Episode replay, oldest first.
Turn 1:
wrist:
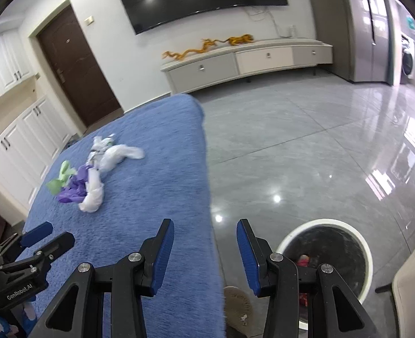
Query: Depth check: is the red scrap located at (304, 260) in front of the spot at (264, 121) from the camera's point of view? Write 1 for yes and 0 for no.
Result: 1
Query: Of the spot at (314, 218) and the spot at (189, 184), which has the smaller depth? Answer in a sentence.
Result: The spot at (189, 184) is nearer.
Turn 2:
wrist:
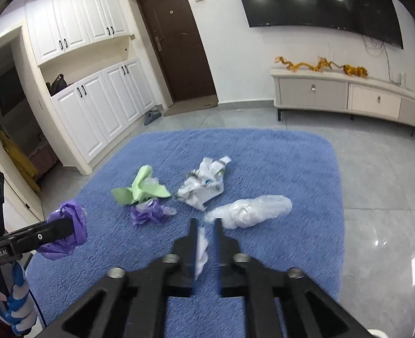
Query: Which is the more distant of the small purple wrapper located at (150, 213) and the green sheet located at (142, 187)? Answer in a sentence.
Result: The farther one is the green sheet.
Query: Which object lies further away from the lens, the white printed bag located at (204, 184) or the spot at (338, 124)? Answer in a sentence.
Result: The spot at (338, 124), it's more distant.
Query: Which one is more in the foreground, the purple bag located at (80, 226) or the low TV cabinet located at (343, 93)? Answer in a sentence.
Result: That's the purple bag.
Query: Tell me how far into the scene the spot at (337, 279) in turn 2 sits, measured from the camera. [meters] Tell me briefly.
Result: 0.122 m or so.
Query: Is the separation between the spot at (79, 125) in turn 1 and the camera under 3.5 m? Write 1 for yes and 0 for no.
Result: 1
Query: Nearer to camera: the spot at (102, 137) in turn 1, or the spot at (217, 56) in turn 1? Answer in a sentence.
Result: The spot at (102, 137) in turn 1 is closest.
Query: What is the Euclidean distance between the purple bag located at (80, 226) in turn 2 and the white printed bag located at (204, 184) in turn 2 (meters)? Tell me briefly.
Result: Best guess: 0.172 m.
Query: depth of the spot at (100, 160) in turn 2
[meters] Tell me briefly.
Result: Looks like 1.703 m.
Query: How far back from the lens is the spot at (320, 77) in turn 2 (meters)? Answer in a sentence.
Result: That's 0.974 m.
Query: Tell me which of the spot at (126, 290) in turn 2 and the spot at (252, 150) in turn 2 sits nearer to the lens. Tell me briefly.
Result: Closer: the spot at (126, 290) in turn 2
